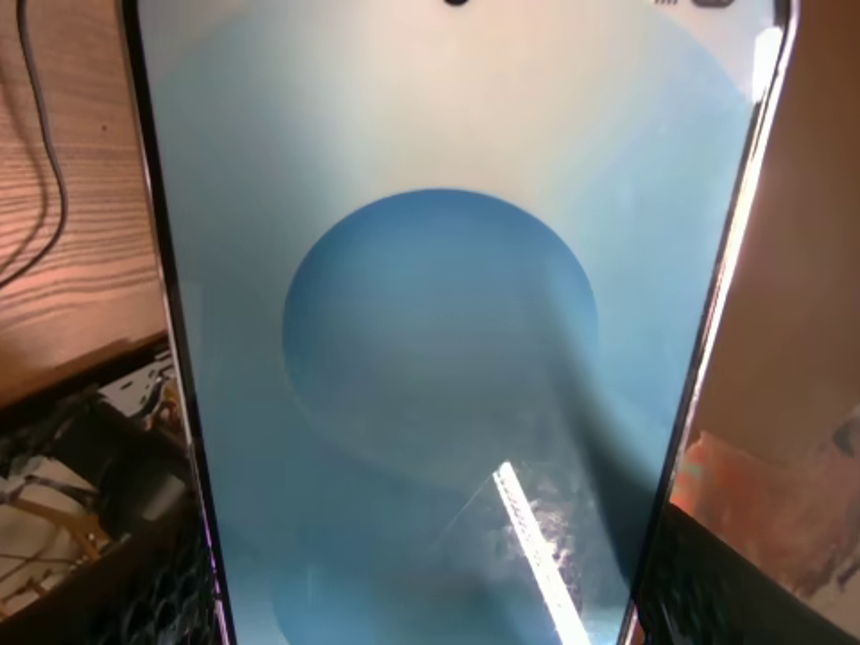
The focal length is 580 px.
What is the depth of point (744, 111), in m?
0.063
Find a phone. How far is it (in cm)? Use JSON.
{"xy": [454, 171], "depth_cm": 6.6}
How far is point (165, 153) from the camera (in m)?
0.066
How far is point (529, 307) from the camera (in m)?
0.073
